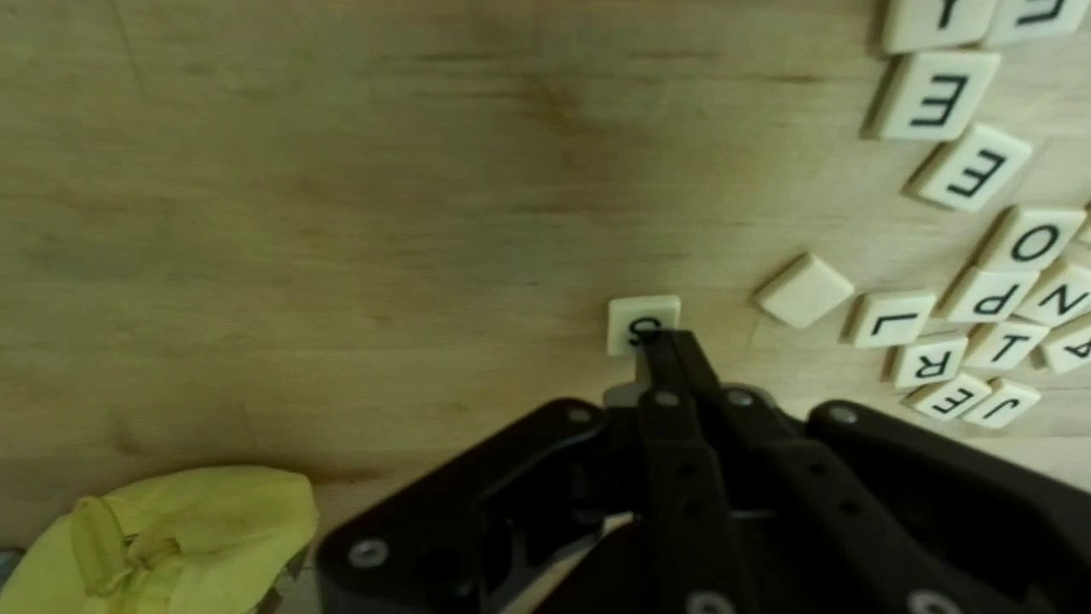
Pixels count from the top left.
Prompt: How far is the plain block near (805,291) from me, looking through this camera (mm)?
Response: 164 mm

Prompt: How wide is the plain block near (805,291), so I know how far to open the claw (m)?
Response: 0.020 m

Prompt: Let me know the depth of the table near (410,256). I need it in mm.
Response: 149 mm

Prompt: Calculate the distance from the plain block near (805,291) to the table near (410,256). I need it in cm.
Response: 10.2 cm

